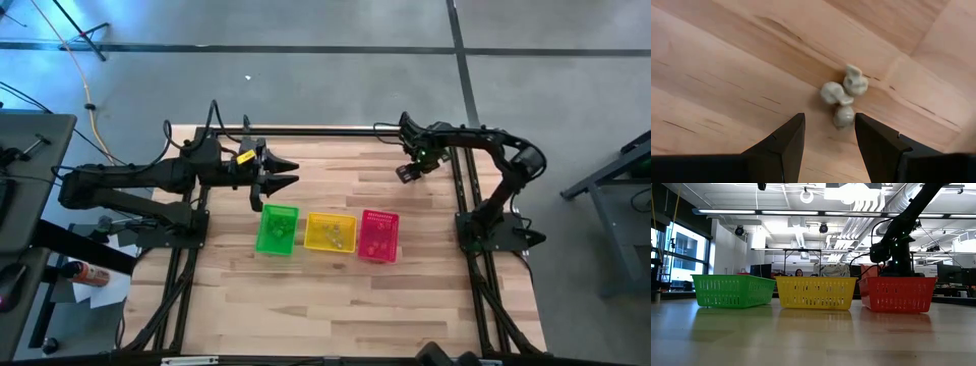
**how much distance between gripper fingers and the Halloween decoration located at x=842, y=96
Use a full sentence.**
From the end effector fingertips to the Halloween decoration located at x=842, y=96 it is 1.9 cm.

